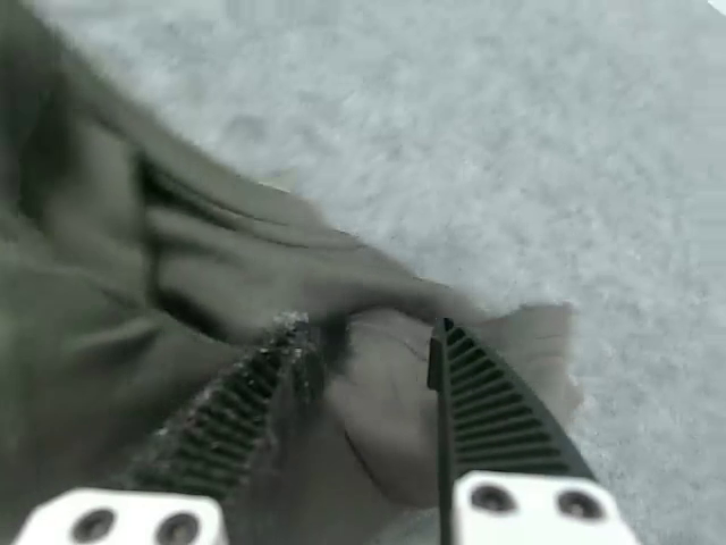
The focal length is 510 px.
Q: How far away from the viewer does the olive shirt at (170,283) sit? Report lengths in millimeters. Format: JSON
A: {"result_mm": 135}
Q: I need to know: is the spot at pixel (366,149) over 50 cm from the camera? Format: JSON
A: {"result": false}
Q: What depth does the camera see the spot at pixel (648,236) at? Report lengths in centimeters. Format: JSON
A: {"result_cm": 25.3}
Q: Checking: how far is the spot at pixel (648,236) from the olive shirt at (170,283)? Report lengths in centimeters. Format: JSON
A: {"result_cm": 22.5}
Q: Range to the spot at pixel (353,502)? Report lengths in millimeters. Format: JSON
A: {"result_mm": 139}
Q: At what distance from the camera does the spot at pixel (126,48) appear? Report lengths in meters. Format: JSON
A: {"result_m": 0.169}
